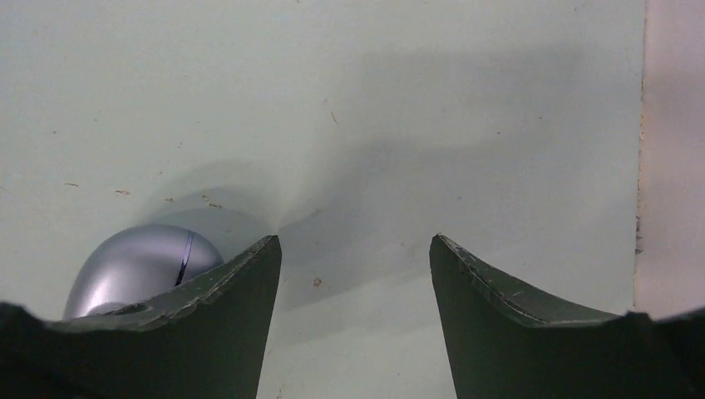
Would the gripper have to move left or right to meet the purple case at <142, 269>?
left

